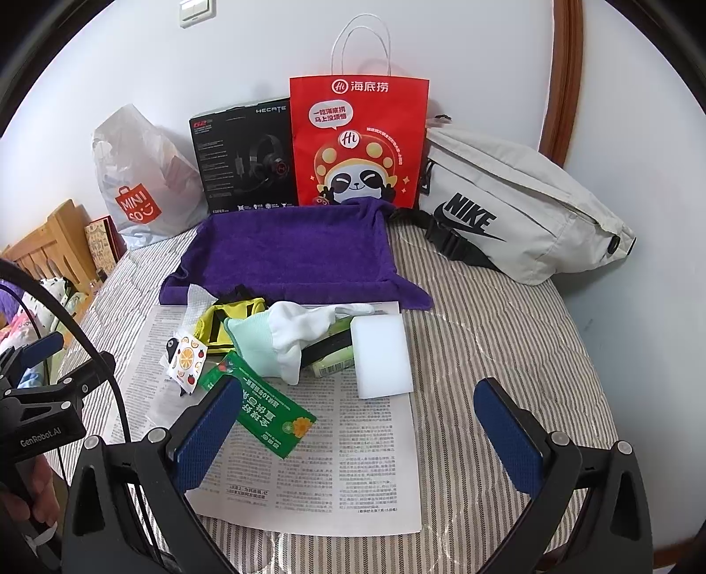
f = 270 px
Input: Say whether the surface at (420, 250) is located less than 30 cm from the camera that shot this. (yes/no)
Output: No
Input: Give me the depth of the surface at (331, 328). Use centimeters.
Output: Depth: 29.4 cm.
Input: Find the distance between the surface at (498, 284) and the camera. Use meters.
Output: Somewhere near 0.396 m.
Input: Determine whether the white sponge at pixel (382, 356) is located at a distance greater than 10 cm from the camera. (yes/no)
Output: Yes
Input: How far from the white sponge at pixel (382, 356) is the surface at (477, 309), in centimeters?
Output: I'd say 17.9 cm.
